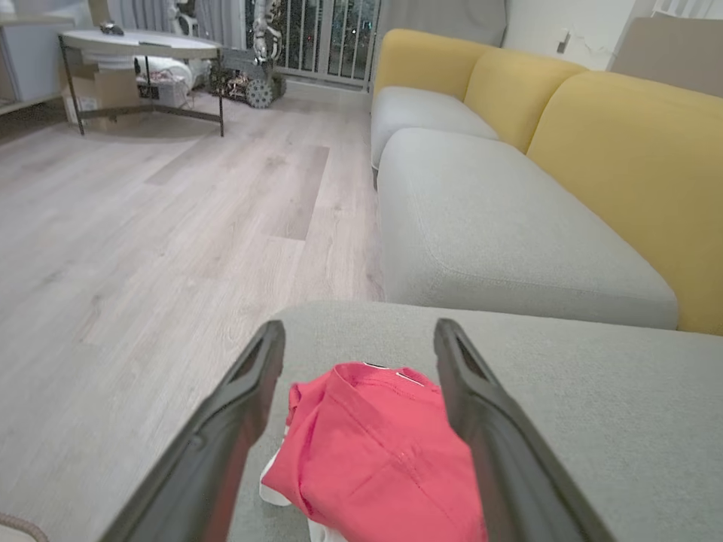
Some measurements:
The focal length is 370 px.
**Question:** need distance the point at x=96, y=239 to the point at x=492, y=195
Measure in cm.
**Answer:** Approx. 121.9cm.

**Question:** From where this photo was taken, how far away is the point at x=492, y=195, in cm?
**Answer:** Approx. 101.2cm.

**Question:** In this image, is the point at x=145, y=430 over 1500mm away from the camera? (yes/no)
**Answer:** No.

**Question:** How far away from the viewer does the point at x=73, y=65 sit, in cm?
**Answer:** Approx. 180.5cm.

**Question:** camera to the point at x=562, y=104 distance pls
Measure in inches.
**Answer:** Approx. 55.7in.

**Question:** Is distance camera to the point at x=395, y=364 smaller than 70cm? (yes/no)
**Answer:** Yes.

